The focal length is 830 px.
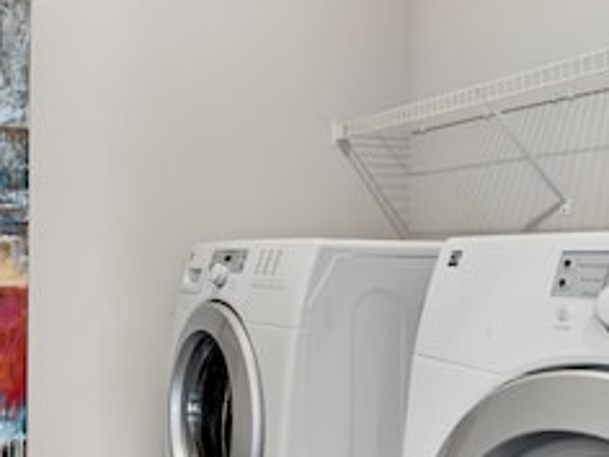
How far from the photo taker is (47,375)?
2211 millimetres

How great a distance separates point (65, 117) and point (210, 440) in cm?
94

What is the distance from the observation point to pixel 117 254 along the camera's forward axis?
230cm

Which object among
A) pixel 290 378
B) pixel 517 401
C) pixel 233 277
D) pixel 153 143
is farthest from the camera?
pixel 153 143

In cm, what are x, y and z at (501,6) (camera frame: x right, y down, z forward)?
(55, -63, 231)

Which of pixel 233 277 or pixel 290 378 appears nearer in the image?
pixel 290 378

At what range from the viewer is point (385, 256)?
1.65m

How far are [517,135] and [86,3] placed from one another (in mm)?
1235

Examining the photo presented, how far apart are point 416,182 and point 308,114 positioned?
1.44 ft

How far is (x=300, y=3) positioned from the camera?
8.42 ft

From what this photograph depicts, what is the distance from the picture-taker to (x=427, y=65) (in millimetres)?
2652

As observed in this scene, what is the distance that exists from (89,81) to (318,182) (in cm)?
77

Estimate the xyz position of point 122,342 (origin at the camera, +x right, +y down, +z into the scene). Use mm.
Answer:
(-505, 311, 2309)

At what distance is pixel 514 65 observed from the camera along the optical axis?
7.39ft

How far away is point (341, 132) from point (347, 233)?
32 centimetres

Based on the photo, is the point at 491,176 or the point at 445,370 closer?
the point at 445,370

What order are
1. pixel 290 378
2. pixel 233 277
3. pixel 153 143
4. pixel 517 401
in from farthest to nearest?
1. pixel 153 143
2. pixel 233 277
3. pixel 290 378
4. pixel 517 401

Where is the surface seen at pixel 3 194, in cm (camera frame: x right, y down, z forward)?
(-76, -9, 209)

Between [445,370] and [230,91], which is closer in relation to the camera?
[445,370]

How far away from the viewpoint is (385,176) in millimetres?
2739

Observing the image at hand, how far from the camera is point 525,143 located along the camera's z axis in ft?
7.29

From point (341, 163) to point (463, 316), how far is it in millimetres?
1550

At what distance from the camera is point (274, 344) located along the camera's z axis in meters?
1.63
